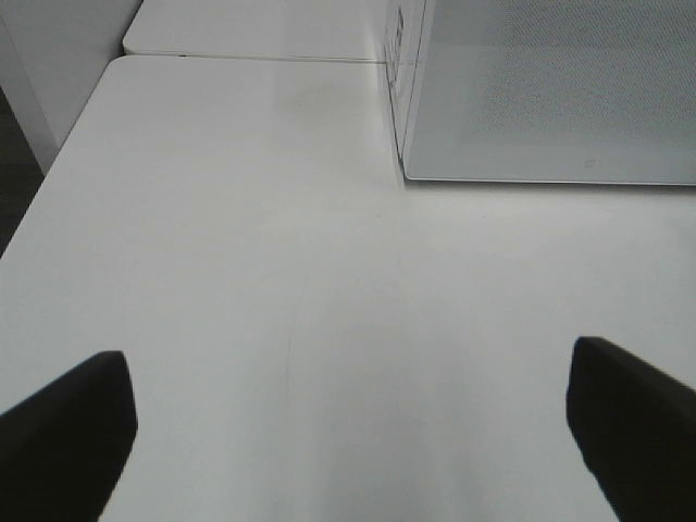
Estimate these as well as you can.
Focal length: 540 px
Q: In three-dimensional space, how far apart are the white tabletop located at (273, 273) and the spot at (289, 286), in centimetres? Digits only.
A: 2.0
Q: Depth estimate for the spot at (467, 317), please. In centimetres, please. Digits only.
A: 44.3
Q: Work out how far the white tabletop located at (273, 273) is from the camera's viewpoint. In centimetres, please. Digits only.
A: 46.7
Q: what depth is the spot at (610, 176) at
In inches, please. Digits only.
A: 21.2
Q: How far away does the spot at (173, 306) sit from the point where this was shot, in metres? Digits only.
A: 0.440
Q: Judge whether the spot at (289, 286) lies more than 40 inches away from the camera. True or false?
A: False.
